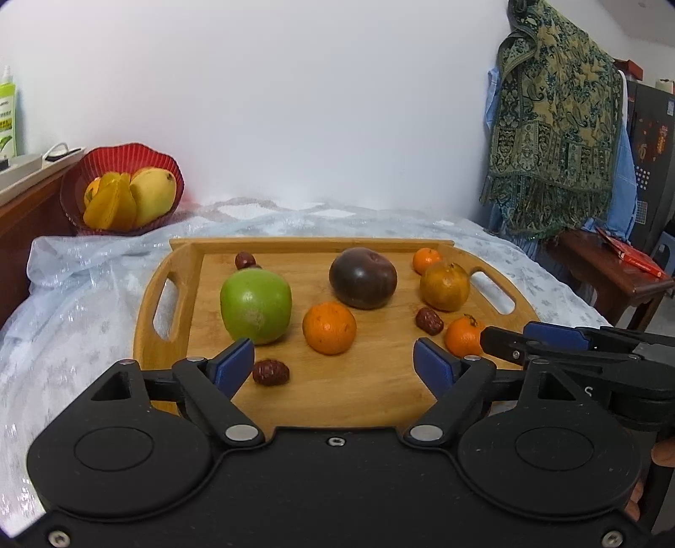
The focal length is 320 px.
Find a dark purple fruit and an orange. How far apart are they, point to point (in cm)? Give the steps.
Dark purple fruit: pixel (363, 278), depth ~ 28.7 cm
Orange: pixel (329, 327), depth ~ 23.2 cm
Gap in the image plane ~ 4.6 cm
Depth gap = 28.7 - 23.2 = 5.5 cm
Total distance = sqrt(gap in the image plane**2 + depth gap**2) = sqrt(4.6**2 + 5.5**2) = 7.2 cm
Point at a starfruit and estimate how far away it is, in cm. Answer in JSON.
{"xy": [109, 206], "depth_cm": 34.1}
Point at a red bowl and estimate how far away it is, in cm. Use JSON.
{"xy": [97, 162], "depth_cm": 41.9}
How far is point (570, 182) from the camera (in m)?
0.68
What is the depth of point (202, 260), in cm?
34.1
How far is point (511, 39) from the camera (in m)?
0.55
